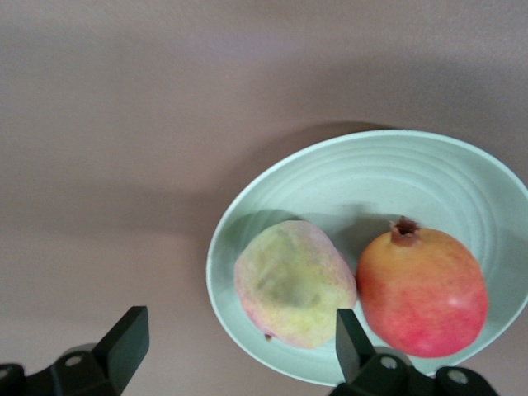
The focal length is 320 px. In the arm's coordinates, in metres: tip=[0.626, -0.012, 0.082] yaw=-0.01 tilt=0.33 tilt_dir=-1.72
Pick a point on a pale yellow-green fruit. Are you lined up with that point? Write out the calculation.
Pale yellow-green fruit: at (294, 283)
Going straight down, the gripper lands at: (249, 279)
Offset right in the picture: about 0.026 m
Offset up in the picture: about 0.003 m
Picture right, in the arm's axes = (cos(yaw), sin(yaw)) = (cos(-0.01), sin(-0.01)) = (1.000, -0.010)
Picture up, in the arm's axes = (-sin(yaw), cos(yaw)) = (0.010, 1.000)
Move = offset right * picture right + offset up * picture up = 0.026 * (1.000, -0.010) + 0.003 * (0.010, 1.000) = (0.026, 0.003) m
Goal = tip + move = (0.626, -0.012) + (0.026, 0.003) = (0.652, -0.009) m
Length of the move = sqrt(0.026^2 + 0.003^2) = 0.026 m
Lined up (within 0.02 m)? 0.026 >= 0.02, so no
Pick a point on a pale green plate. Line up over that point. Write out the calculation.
Pale green plate: at (371, 177)
Going straight down, the gripper lands at: (249, 279)
Offset right in the picture: about 0.079 m
Offset up in the picture: about 0.045 m
Picture right, in the arm's axes = (cos(yaw), sin(yaw)) = (cos(-0.01), sin(-0.01)) = (1.000, -0.010)
Picture up, in the arm's axes = (-sin(yaw), cos(yaw)) = (0.010, 1.000)
Move = offset right * picture right + offset up * picture up = 0.079 * (1.000, -0.010) + 0.045 * (0.010, 1.000) = (0.079, 0.044) m
Goal = tip + move = (0.626, -0.012) + (0.079, 0.044) = (0.705, 0.032) m
Length of the move = sqrt(0.079^2 + 0.044^2) = 0.090 m
Already lined up (within 0.02 m)? 0.090 >= 0.02, so no
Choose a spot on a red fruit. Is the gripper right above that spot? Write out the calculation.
Red fruit: at (423, 290)
Going straight down, the gripper lands at: (249, 279)
Offset right in the picture: about 0.098 m
Offset up in the picture: about 0.001 m
Picture right, in the arm's axes = (cos(yaw), sin(yaw)) = (cos(-0.01), sin(-0.01)) = (1.000, -0.010)
Picture up, in the arm's axes = (-sin(yaw), cos(yaw)) = (0.010, 1.000)
Move = offset right * picture right + offset up * picture up = 0.098 * (1.000, -0.010) + 0.001 * (0.010, 1.000) = (0.098, 0.000) m
Goal = tip + move = (0.626, -0.012) + (0.098, 0.000) = (0.724, -0.012) m
Length of the move = sqrt(0.098^2 + 0.000^2) = 0.098 m
Lined up (within 0.02 m)? 0.098 >= 0.02, so no
